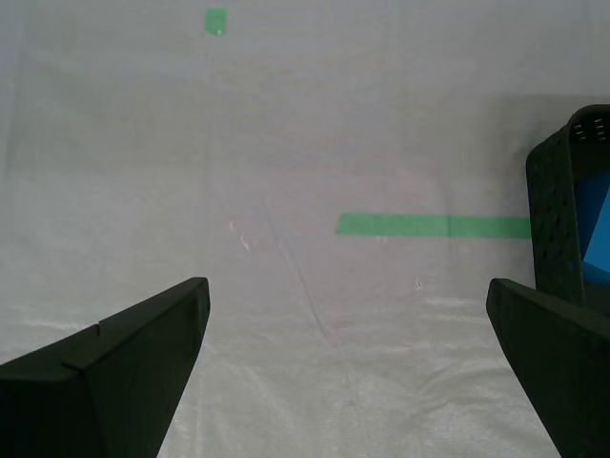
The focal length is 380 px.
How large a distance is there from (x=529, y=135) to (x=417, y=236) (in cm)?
13.8

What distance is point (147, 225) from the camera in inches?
12.16

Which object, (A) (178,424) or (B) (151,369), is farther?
(A) (178,424)

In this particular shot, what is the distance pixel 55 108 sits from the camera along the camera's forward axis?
12.68 inches

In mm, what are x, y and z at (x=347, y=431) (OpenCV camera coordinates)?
(27, 155, 290)

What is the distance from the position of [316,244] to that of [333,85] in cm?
14.3

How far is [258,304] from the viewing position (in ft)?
0.991

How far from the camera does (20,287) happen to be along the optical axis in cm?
29.9

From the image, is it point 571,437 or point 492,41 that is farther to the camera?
point 492,41

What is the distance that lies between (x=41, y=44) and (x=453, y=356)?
1.466 ft

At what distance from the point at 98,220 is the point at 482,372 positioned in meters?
0.339

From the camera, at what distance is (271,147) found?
0.322 meters

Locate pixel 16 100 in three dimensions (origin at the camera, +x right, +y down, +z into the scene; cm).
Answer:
(-25.8, -11.5, 32.2)

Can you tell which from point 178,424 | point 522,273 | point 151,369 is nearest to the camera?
point 151,369

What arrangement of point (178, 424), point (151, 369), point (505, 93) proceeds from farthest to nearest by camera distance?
1. point (505, 93)
2. point (178, 424)
3. point (151, 369)

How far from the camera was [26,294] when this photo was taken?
29.8 cm

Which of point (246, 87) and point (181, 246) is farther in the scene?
point (246, 87)

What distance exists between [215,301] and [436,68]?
0.281 meters

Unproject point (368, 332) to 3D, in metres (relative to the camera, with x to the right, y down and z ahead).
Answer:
(0.045, 0.080, 0.302)

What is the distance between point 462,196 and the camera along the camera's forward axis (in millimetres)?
320

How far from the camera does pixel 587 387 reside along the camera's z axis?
0.235 ft

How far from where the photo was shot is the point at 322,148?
323mm

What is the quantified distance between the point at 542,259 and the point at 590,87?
6.76 inches
